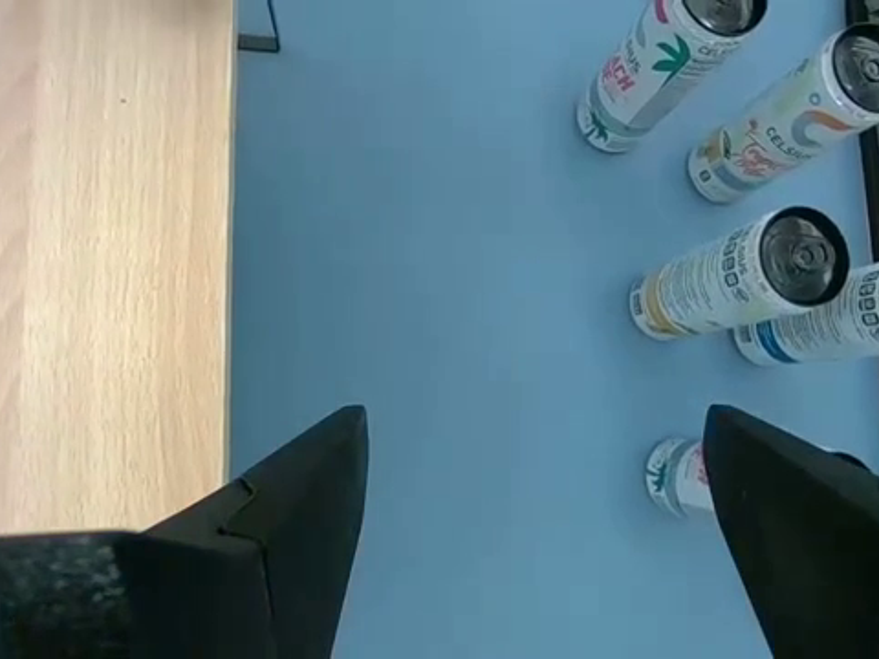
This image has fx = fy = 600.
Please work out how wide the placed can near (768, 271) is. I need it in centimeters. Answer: approx. 5.2 cm
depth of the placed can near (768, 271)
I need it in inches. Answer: approx. 12.0 in
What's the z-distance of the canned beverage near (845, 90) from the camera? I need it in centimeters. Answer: approx. 32.9 cm
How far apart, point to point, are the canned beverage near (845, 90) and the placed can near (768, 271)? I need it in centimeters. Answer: approx. 12.0 cm
